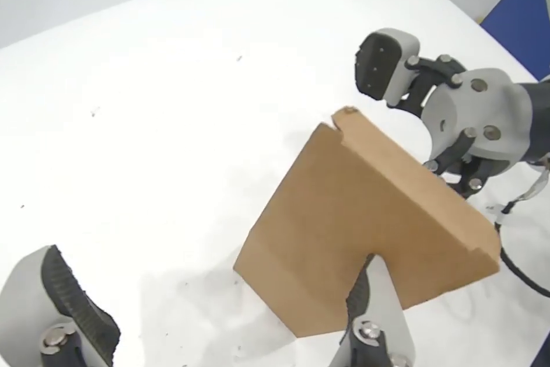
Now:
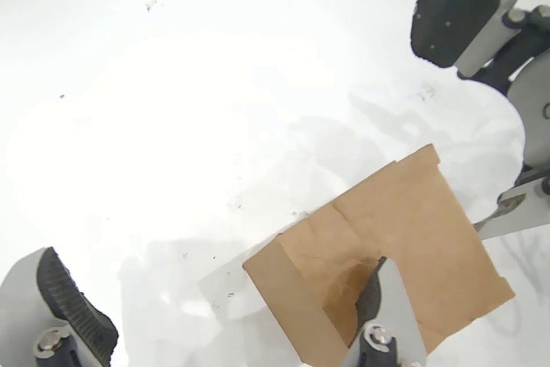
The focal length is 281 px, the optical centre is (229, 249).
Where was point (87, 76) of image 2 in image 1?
[43, 185]
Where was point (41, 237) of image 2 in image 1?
hidden
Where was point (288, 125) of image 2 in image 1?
[224, 203]
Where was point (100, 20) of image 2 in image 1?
[51, 132]
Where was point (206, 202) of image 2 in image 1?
[156, 284]
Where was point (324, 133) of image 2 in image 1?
[257, 204]
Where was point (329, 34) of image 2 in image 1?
[256, 113]
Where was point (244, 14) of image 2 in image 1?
[177, 108]
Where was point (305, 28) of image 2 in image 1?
[233, 111]
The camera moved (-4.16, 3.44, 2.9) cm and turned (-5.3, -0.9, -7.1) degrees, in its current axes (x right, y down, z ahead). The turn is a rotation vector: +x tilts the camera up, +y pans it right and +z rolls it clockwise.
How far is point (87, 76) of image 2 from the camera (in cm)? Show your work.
Match in image 1: (43, 185)
Lens distortion: too large to triangulate
Depth ≈ 20.6 cm
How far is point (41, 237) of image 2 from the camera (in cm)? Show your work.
Match in image 1: hidden, so can't triangulate
Depth ≈ 17.8 cm
